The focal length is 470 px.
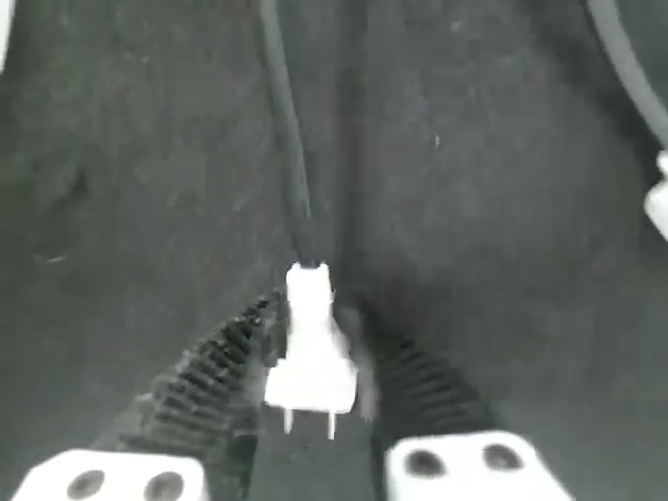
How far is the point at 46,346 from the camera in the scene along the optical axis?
0.484 feet

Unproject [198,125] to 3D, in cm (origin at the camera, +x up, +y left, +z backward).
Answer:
(3.0, 3.3, -12.1)

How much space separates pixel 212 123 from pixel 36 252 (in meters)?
0.064

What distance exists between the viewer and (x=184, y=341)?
0.480 feet

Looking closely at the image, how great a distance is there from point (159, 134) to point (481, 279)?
0.096 m

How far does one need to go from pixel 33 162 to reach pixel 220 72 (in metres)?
0.056

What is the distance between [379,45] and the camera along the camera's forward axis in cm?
11.2

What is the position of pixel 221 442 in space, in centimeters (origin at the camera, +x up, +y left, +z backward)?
(-3.4, 1.8, -8.2)

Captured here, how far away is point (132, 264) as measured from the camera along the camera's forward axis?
13.6 cm

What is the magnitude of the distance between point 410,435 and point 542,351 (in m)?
0.079

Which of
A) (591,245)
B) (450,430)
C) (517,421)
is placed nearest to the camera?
(450,430)

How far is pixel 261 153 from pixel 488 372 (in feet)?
0.315

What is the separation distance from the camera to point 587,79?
11.4 cm

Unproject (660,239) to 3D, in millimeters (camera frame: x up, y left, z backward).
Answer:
(1, -91, -130)

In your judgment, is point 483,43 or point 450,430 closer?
point 450,430

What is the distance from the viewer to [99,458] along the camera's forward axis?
7.8 centimetres

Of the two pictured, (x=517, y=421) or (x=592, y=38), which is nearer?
(x=592, y=38)

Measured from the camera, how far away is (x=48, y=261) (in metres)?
0.136

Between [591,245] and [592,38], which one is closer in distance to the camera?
[592,38]

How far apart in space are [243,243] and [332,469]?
87mm

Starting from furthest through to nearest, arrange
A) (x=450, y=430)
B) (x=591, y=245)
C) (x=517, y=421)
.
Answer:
(x=517, y=421) > (x=591, y=245) > (x=450, y=430)

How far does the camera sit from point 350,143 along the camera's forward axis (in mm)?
121

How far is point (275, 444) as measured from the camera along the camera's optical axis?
16.1 cm
